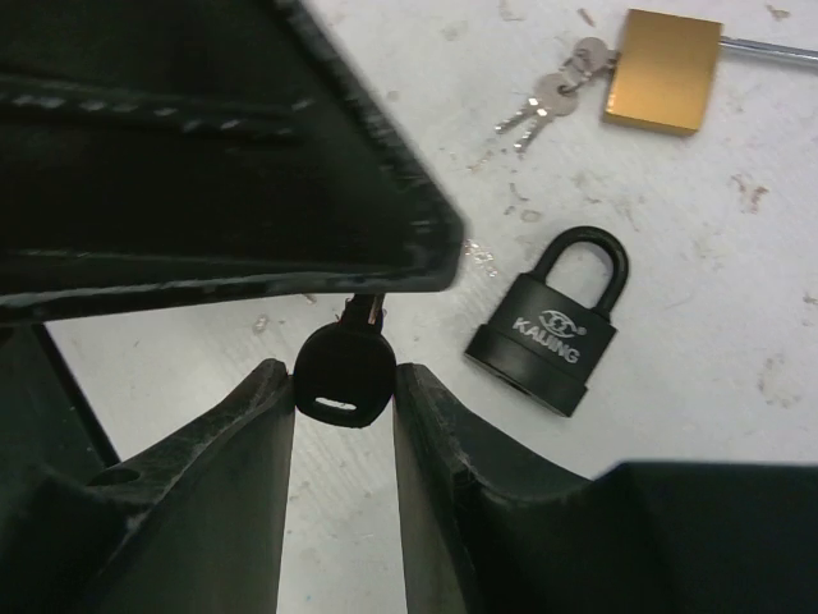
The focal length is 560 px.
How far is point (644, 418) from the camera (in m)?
0.27
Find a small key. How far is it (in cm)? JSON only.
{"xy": [555, 101], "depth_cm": 28.9}
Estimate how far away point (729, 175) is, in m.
0.27
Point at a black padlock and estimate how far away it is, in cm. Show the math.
Pixel: (540, 344)
Edges: (515, 282), (611, 340)
Span in pixels = √((611 - 515)² + (340 - 282)²) = 112 px
Real span ≈ 5.1 cm
Distance = focal length × real span / span in pixels = 560 × 5.1 / 112 = 25.5 cm
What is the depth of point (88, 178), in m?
0.07
